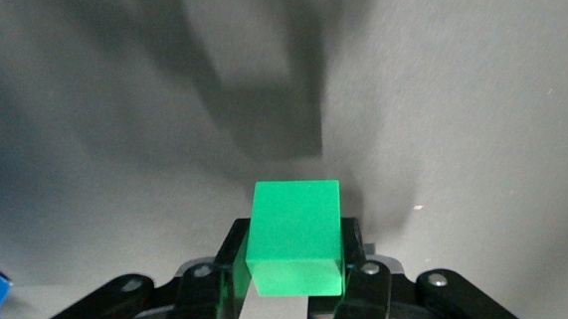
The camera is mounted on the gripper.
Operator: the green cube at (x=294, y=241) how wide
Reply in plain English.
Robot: My estimate is 34 millimeters.
